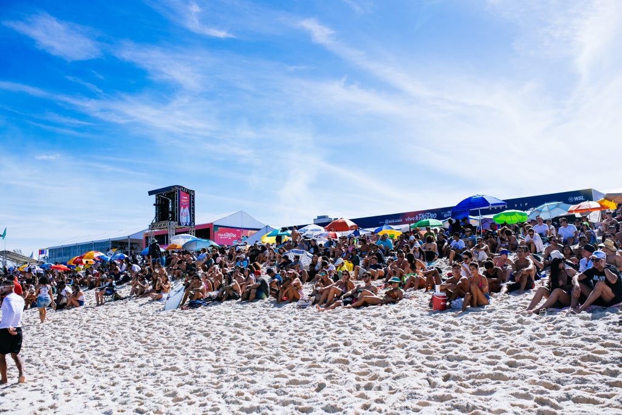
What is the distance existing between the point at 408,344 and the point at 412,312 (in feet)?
4.88

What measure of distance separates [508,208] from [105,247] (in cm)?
3206

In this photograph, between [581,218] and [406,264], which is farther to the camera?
[581,218]

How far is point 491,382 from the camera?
14.7 feet

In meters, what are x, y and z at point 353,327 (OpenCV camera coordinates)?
(0.67, 1.87, 7.03)

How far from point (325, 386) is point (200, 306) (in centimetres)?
615

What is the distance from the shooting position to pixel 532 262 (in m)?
8.34

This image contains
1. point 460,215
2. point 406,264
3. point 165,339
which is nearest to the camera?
point 165,339

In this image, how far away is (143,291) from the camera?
1369cm

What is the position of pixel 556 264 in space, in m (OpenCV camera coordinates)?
(3.61, 0.83, 6.59)

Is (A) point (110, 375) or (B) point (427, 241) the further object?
(B) point (427, 241)

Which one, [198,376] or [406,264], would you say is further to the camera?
[406,264]

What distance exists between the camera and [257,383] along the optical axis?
5.49 m

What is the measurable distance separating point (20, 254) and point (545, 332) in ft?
133

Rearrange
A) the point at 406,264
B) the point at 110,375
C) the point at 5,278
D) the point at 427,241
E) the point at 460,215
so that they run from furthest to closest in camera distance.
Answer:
the point at 5,278
the point at 460,215
the point at 427,241
the point at 406,264
the point at 110,375

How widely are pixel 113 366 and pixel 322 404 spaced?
4264 millimetres

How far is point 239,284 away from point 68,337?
3.84 meters

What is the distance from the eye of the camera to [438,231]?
49.9ft

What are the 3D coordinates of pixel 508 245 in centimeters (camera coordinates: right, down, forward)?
(518, 99, 1180)

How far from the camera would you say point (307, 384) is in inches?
205

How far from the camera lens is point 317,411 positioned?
4.47 metres

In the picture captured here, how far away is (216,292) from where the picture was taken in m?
11.6

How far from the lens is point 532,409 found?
3.83m
